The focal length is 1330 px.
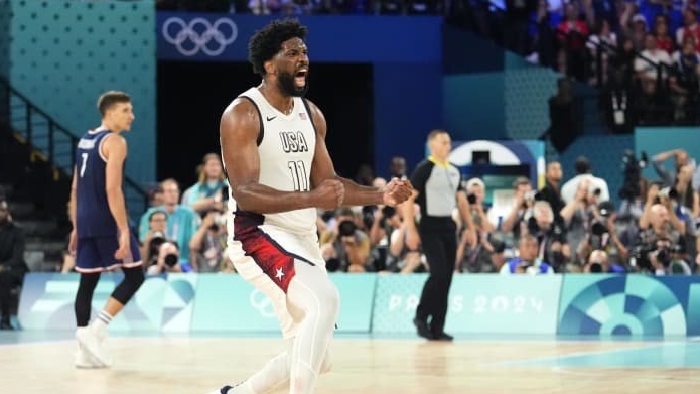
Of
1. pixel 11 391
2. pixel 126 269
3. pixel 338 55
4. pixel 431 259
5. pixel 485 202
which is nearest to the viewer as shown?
pixel 11 391

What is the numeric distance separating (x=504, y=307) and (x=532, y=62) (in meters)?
9.03

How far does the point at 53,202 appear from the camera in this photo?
2028cm

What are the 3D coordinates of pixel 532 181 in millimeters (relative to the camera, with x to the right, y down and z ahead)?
(2632, -218, 19139)

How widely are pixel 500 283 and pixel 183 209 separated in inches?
165

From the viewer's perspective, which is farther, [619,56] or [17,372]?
[619,56]

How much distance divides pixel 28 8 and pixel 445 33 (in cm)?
707

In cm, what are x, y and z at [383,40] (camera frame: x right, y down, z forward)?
(57, -268, 2278)

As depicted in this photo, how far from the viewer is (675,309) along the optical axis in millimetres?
13812

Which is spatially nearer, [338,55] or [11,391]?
[11,391]

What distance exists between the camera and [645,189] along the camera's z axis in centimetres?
1658

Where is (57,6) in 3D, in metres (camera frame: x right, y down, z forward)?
(-4.64, -3.02, 21.06)

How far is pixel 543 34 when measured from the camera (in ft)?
73.3

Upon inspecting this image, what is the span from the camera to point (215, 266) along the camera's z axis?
53.3 feet

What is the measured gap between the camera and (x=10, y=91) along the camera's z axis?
20688mm

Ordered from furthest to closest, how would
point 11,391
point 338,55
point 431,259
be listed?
point 338,55, point 431,259, point 11,391

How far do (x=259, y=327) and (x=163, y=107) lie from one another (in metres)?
9.88

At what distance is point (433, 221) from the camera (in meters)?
13.3

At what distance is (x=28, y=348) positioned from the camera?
12.4 meters

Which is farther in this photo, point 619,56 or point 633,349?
point 619,56

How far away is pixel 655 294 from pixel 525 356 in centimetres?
301

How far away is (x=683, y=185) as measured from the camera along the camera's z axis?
53.3 ft

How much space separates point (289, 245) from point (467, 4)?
16978mm
